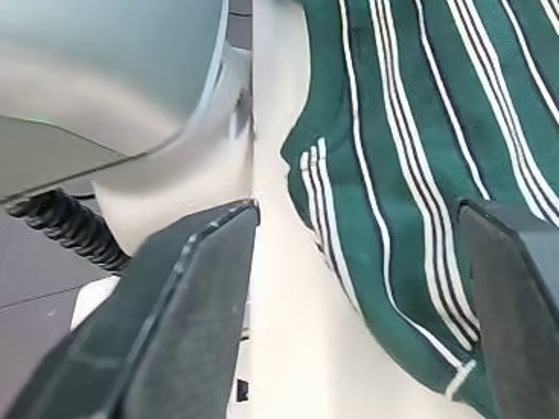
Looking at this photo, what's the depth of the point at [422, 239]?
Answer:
Roughly 135 millimeters
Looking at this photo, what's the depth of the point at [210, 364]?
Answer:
Roughly 76 millimeters
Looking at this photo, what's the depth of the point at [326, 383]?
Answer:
Roughly 147 millimeters
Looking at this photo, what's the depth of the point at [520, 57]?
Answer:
Roughly 162 millimeters
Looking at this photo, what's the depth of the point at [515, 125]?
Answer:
Roughly 148 millimeters
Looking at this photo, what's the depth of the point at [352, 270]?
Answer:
Roughly 140 millimeters
